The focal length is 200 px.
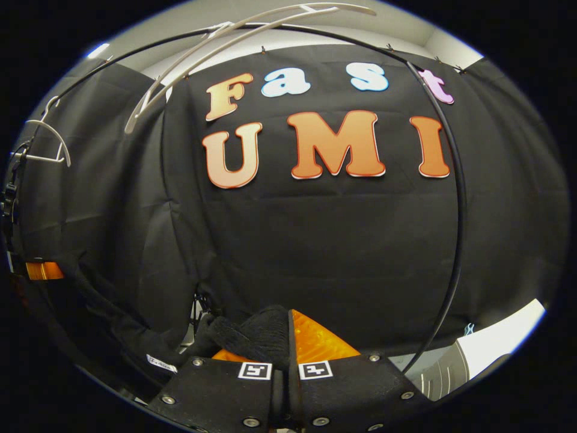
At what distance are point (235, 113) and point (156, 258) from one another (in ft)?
2.992

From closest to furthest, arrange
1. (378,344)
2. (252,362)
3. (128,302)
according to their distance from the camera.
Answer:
(252,362)
(128,302)
(378,344)

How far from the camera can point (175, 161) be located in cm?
85.4

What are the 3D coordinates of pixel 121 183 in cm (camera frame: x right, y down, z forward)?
(-90.0, -21.5, 73.2)

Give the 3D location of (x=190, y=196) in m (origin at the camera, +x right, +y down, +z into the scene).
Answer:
(-0.510, -0.119, 0.907)

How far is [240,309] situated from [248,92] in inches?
51.56

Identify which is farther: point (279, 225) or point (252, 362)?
point (279, 225)

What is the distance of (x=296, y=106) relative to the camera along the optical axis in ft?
2.369

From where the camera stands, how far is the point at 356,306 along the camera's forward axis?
73.9cm

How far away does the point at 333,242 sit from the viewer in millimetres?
736

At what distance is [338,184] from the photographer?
71.2 cm

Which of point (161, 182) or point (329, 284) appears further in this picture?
point (161, 182)

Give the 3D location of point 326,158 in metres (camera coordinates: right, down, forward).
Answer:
(0.147, -0.255, 0.707)

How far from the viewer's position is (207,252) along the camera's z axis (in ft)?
3.120

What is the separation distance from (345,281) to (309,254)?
20.3 centimetres

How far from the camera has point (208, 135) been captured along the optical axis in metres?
0.830

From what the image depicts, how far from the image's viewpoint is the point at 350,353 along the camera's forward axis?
7.4 centimetres

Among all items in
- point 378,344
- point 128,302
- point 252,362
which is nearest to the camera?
point 252,362

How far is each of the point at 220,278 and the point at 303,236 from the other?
544 mm

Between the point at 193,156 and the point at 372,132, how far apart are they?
87.3 cm

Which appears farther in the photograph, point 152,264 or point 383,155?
point 152,264

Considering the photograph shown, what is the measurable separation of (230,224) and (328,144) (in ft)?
1.894

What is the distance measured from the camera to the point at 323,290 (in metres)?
0.769
